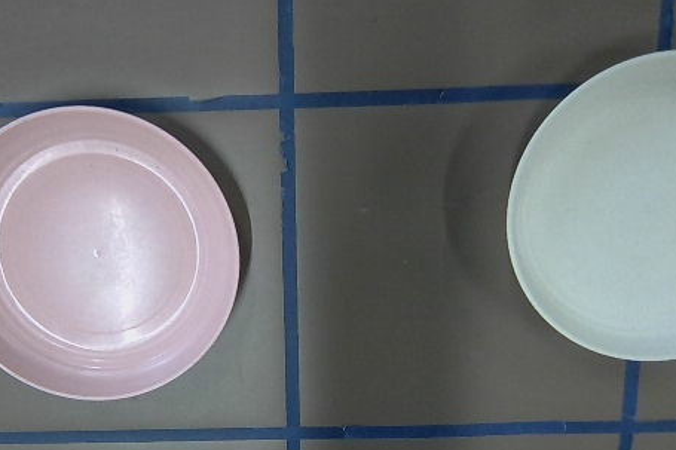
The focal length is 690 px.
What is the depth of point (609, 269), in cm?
47.1
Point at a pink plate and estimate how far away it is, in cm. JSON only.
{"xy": [88, 244], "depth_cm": 48.3}
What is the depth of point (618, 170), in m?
0.456
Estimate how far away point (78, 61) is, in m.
0.457
